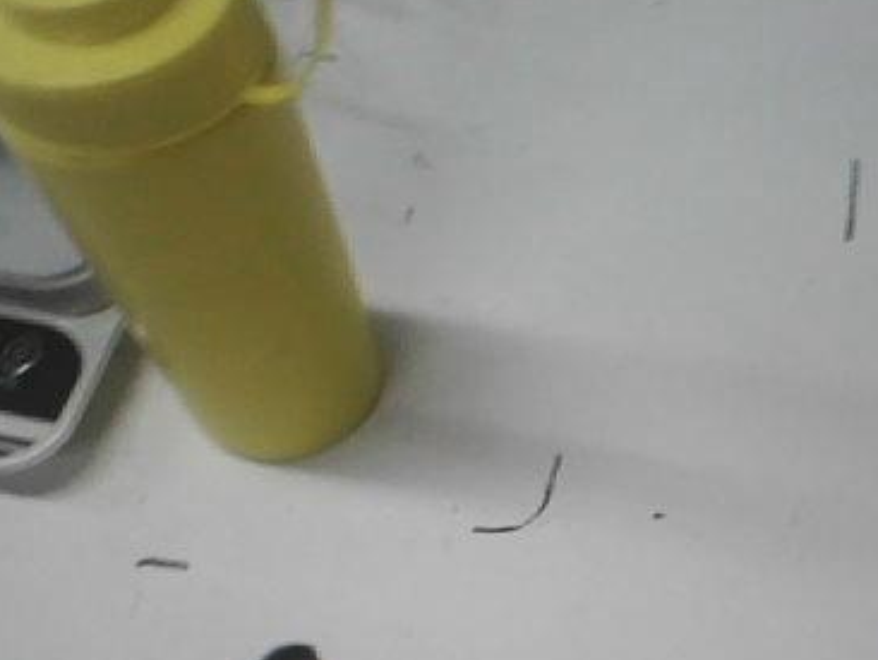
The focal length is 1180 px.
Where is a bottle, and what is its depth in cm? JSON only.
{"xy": [190, 188], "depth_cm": 25.7}
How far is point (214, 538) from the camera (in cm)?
36.0
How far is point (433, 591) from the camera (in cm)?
35.2
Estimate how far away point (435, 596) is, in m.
0.352
